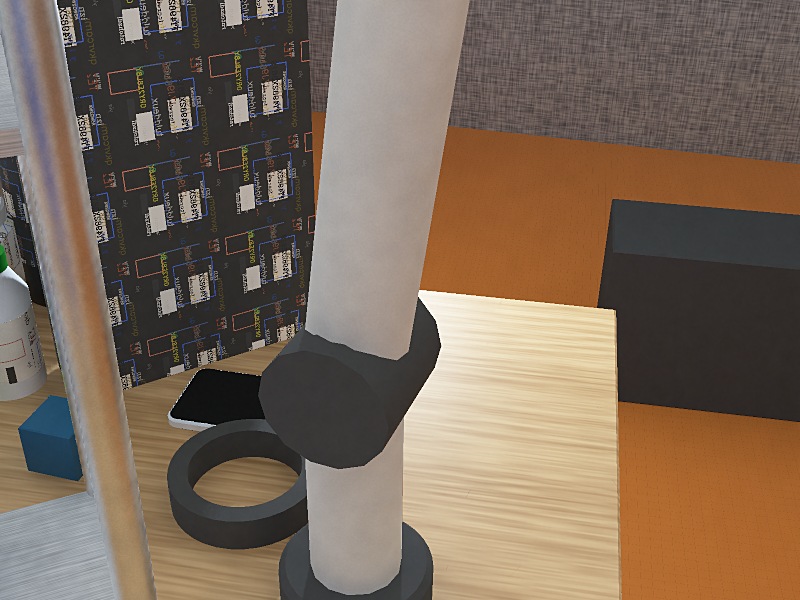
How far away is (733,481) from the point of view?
1.682 meters

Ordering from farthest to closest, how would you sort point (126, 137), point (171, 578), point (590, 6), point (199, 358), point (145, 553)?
point (590, 6)
point (199, 358)
point (126, 137)
point (171, 578)
point (145, 553)

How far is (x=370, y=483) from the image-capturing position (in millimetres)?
506

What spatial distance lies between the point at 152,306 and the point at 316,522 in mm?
277

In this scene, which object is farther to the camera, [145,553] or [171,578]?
[171,578]

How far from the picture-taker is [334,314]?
1.478 feet

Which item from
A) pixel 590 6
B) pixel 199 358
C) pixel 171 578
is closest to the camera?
pixel 171 578

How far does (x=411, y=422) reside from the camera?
0.733 m

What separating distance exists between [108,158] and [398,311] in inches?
12.18

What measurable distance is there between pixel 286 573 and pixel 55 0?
34.8 cm

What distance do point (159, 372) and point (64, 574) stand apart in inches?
8.34

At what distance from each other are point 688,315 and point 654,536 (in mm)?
406

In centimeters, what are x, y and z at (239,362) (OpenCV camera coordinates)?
(-13.0, 5.1, 79.6)

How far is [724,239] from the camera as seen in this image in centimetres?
174.2

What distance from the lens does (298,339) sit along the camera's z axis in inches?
18.50

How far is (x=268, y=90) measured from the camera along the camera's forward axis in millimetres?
709

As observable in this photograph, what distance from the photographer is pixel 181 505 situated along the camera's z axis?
0.622 metres

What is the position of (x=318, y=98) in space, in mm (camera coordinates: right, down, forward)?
(-259, -641, 3120)

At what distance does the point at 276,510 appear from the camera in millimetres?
618

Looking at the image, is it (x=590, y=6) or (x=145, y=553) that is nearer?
(x=145, y=553)

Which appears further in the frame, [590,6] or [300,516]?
[590,6]

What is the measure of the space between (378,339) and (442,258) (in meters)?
1.886

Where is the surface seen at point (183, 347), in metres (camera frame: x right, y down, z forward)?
(-0.170, 0.037, 0.772)
